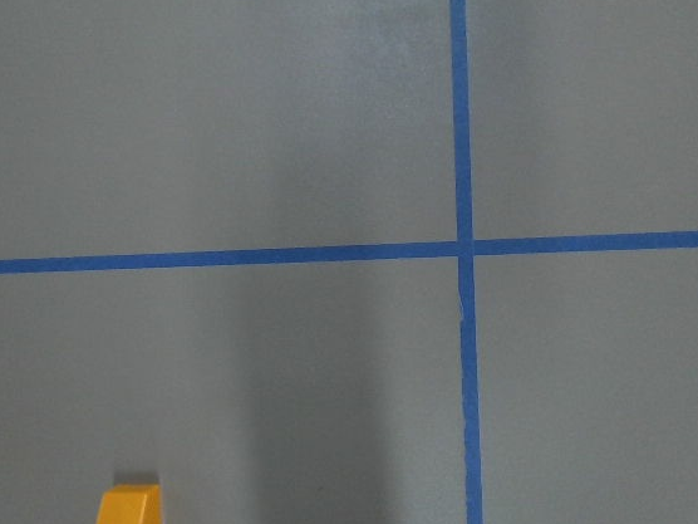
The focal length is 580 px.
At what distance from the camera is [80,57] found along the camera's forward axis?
0.412m

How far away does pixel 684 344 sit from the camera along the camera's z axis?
1.163ft

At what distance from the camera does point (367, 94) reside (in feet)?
1.267

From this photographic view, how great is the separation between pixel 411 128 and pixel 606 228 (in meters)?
0.137

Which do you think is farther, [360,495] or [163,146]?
[163,146]

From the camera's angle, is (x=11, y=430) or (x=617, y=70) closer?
(x=617, y=70)

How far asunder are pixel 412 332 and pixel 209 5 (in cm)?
26.3

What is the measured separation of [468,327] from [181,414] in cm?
20.0

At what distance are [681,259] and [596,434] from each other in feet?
0.388

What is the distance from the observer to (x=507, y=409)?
36.4cm

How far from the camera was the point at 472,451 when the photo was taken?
36.5cm

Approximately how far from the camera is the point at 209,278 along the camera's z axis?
0.392 m

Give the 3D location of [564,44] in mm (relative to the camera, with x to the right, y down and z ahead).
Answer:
(136, -137, 373)

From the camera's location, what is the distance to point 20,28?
419mm

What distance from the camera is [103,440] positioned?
1.294ft

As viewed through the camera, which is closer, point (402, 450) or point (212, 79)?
point (402, 450)

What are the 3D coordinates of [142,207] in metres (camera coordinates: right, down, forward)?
(-0.143, -0.037, 0.400)

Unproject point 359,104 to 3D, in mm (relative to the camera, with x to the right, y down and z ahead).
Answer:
(7, -104, 386)

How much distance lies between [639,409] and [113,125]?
0.393 meters

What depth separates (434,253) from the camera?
1.230 ft

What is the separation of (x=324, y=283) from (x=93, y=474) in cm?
20.8
